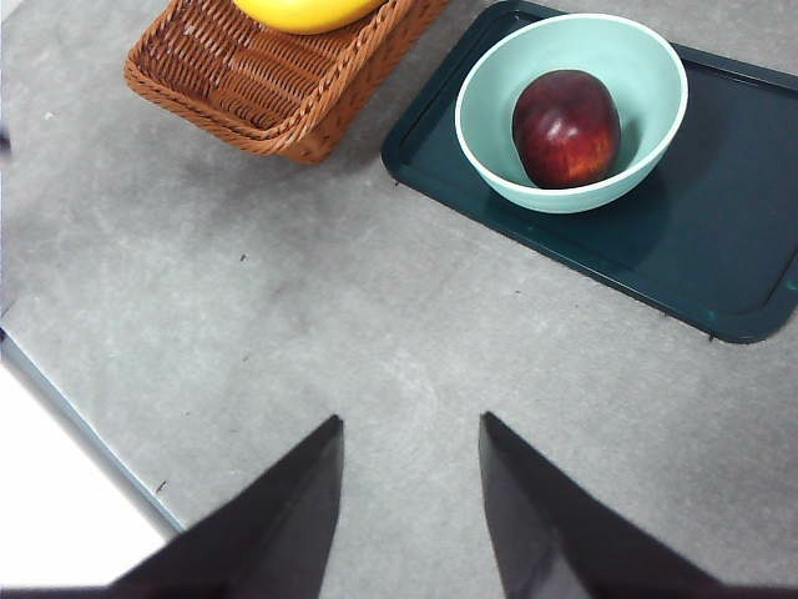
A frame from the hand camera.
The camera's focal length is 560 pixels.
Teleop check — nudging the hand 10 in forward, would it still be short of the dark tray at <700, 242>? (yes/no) No
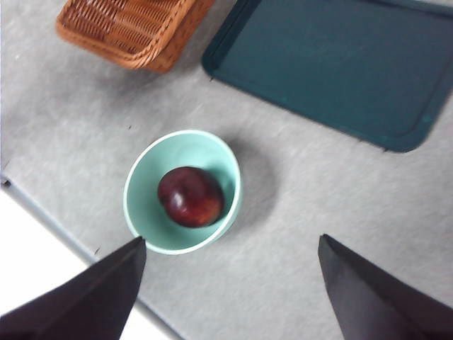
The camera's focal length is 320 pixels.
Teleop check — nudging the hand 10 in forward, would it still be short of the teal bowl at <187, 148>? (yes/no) No
